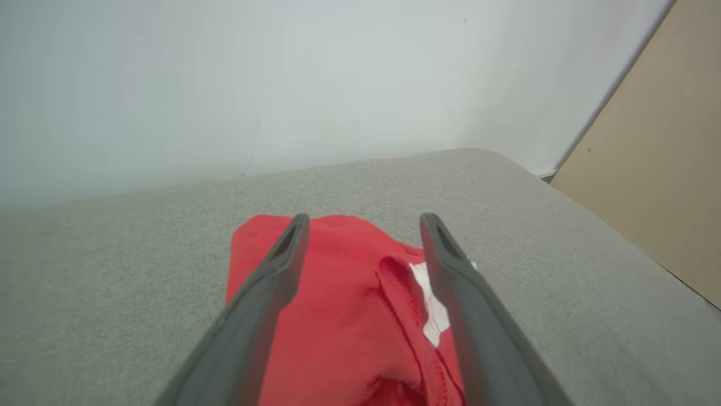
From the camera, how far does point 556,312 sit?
27.1cm

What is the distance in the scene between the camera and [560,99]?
860 mm

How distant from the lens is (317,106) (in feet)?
1.597

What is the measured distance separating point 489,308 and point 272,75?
45.8cm

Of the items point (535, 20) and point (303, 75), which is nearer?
point (303, 75)

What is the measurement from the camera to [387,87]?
1.739 ft

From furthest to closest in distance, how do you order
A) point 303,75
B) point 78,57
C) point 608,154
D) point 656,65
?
point 608,154 > point 656,65 > point 303,75 > point 78,57

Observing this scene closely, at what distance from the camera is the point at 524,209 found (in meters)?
0.411

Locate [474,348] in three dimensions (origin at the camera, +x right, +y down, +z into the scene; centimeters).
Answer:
(2.7, 3.2, 6.5)

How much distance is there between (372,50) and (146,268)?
18.18 inches

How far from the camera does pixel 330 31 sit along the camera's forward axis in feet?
1.370

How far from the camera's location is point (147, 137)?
0.386 meters

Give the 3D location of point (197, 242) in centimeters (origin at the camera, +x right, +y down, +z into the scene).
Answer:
(-14.1, 2.3, 23.2)

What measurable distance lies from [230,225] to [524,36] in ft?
2.463

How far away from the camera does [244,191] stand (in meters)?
0.304

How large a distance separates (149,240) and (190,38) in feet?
0.920

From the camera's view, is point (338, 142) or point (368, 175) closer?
point (368, 175)

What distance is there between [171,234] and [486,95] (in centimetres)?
72.8

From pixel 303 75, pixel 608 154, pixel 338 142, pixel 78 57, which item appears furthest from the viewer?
pixel 608 154

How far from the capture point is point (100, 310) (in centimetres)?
17.2

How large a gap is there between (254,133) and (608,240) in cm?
59.6

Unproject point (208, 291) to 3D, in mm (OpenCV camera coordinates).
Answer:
(-113, 56, 199)
